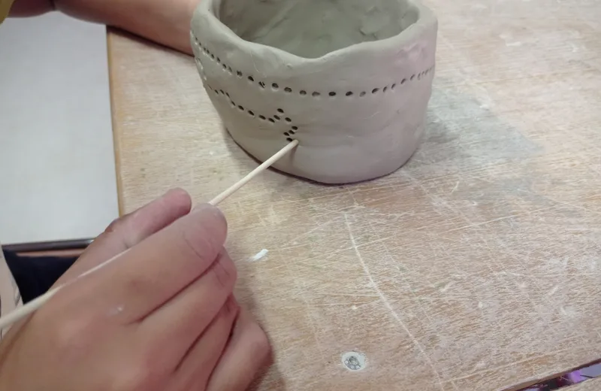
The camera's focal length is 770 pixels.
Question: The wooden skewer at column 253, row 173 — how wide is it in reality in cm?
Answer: 0.3 cm.

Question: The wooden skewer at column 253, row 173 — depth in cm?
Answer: 34.7 cm.

